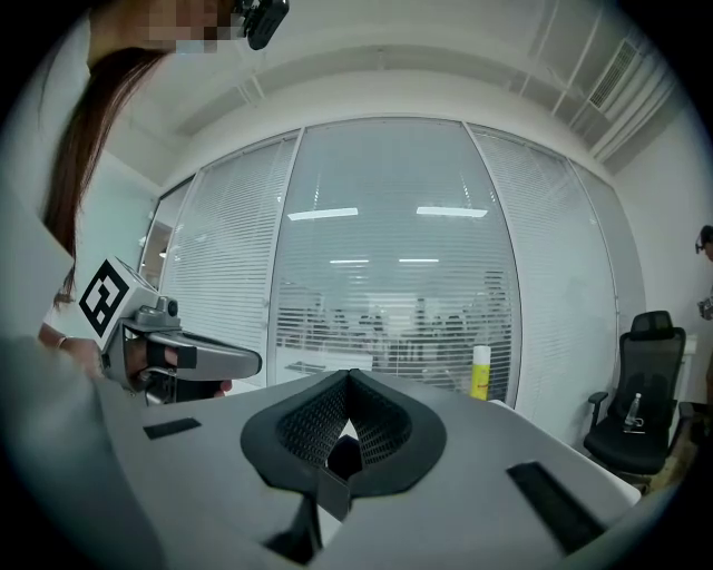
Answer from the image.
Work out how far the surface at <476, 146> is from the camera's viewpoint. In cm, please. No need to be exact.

68 cm.

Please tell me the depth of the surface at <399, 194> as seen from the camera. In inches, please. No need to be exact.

27 in.

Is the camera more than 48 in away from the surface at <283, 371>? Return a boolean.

False

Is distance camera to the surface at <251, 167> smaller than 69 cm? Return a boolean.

False

